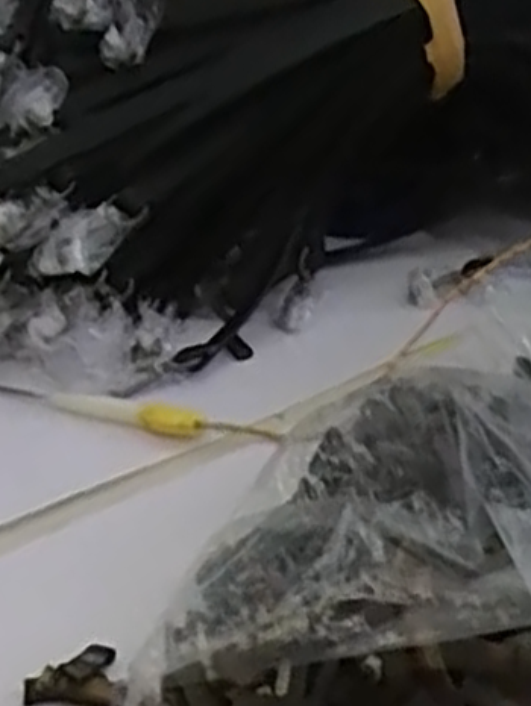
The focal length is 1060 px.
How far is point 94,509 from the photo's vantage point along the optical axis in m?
0.476

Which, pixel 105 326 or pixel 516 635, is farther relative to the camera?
pixel 105 326

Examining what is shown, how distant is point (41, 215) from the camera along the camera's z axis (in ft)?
1.801

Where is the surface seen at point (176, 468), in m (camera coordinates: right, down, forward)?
(-0.041, 0.054, 0.507)

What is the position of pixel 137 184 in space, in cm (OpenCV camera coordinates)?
(-6.9, -9.1, 57.0)

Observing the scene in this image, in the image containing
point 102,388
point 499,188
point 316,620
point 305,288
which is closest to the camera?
point 316,620

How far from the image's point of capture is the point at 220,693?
1.203 ft

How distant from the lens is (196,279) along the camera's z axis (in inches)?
23.85

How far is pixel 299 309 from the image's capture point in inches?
23.83

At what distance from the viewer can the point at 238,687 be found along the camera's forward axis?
36.7cm

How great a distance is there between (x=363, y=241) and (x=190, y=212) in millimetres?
136

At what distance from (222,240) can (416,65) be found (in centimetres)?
15.2

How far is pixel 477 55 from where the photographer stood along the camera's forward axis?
0.646m

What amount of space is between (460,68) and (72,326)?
0.278 meters

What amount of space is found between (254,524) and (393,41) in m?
0.302

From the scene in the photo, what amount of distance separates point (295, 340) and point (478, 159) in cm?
20.0

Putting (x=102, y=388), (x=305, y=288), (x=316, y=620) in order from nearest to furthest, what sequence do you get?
1. (x=316, y=620)
2. (x=102, y=388)
3. (x=305, y=288)

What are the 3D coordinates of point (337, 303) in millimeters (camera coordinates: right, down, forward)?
(42, -29, 614)

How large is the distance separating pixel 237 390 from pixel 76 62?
0.206 meters

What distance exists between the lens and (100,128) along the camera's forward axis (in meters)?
0.575

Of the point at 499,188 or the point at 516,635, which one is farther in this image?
the point at 499,188

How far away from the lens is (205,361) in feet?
1.880

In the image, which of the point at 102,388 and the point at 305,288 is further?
the point at 305,288
